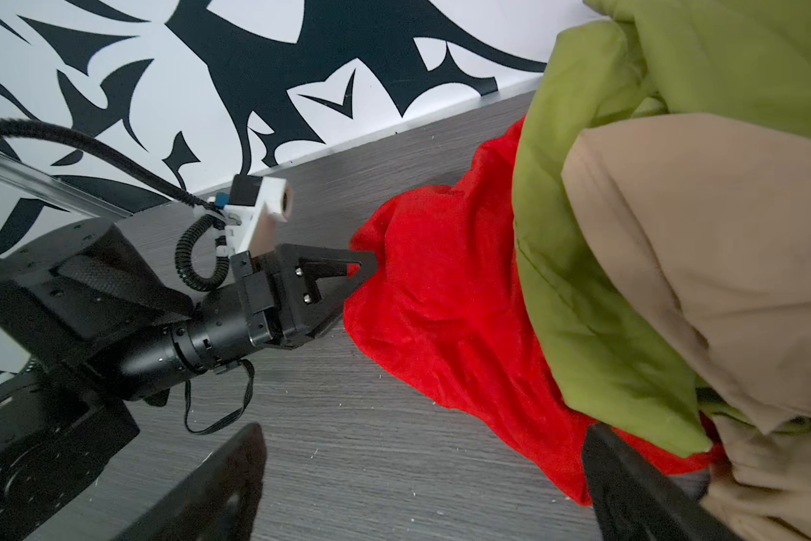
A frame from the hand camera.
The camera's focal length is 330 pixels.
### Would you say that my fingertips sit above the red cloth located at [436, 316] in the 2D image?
No.

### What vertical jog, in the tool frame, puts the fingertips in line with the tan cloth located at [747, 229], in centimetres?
3.7 centimetres up.

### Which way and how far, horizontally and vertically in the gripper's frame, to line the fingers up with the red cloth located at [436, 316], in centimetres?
0.9 centimetres right, then 6.8 centimetres down.

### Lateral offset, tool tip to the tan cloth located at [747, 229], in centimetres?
12.8 centimetres right.

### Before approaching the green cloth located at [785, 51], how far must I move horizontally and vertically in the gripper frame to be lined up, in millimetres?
173 millimetres right, then 97 millimetres up.

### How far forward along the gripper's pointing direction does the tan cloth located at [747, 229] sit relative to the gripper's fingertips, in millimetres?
56 millimetres.

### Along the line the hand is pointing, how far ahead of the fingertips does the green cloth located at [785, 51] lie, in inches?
4.6 inches.

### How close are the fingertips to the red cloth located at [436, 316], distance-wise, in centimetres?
15.8 centimetres.

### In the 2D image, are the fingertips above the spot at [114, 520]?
Yes.

